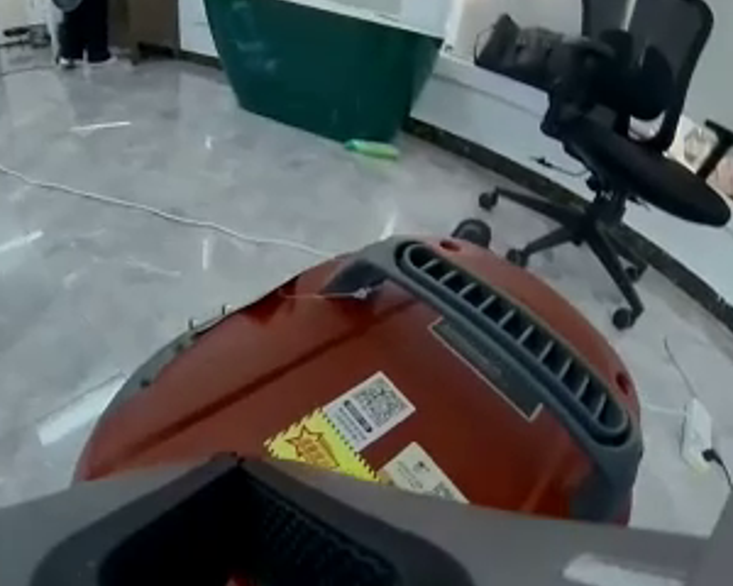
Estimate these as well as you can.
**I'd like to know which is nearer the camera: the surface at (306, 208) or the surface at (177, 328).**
surface at (177, 328)

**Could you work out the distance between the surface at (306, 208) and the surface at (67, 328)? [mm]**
747

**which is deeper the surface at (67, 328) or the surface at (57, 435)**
surface at (67, 328)

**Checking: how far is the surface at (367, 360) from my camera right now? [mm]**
153

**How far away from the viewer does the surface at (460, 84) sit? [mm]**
1704

